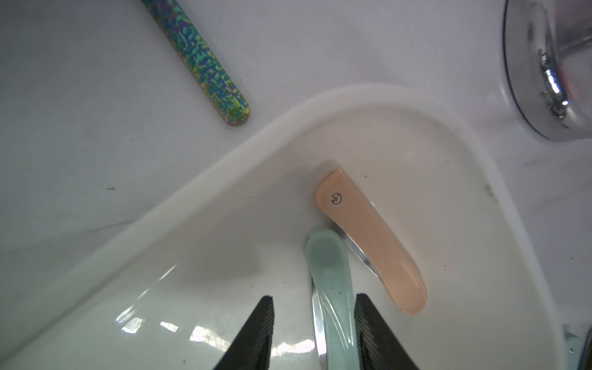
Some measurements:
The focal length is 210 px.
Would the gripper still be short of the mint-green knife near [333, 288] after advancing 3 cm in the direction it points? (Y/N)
N

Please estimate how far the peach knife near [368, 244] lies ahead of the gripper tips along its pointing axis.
around 3.0 cm

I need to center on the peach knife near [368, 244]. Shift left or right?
right

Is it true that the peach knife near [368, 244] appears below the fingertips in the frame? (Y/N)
N

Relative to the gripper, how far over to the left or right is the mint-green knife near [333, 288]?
1.6 cm to the right

